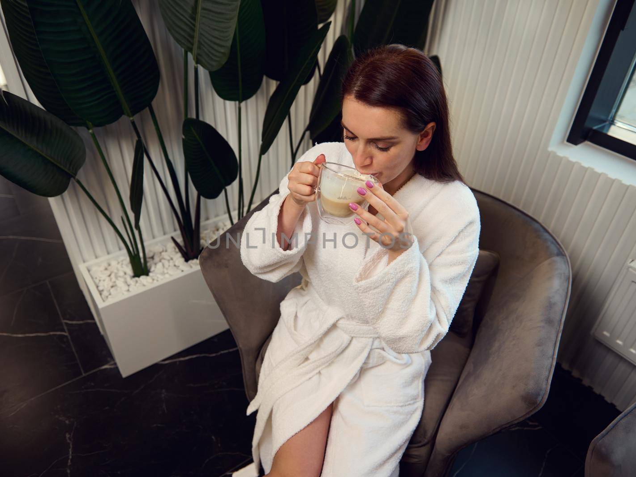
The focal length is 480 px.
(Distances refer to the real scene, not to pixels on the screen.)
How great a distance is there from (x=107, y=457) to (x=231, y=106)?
1288 millimetres

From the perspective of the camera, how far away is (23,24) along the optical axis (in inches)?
43.3

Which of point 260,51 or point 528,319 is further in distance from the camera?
point 260,51

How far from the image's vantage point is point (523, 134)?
1.65 meters

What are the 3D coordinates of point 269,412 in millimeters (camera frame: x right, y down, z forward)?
(-127, 454, 1252)

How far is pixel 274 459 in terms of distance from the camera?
118 centimetres

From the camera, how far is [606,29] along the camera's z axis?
142 cm

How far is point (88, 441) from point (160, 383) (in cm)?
31

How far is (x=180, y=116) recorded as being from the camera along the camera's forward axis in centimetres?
170

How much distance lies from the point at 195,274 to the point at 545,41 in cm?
141

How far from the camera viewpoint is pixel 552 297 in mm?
1205

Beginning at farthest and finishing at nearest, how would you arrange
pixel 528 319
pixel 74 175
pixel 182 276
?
pixel 182 276, pixel 74 175, pixel 528 319

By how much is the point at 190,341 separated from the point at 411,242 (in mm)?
1272

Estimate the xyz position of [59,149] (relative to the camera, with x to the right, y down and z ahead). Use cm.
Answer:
(-73, -25, 134)

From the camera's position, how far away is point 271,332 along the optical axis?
1.43 metres

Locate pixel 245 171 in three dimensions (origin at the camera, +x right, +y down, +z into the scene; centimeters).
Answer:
(-30, -28, 200)

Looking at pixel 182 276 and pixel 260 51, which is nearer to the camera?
pixel 260 51

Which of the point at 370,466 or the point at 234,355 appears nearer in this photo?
the point at 370,466

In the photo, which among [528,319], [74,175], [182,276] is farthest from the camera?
[182,276]

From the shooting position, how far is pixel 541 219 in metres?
1.68

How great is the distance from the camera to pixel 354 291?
117cm

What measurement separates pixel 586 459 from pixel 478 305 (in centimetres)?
58

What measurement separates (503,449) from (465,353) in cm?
47
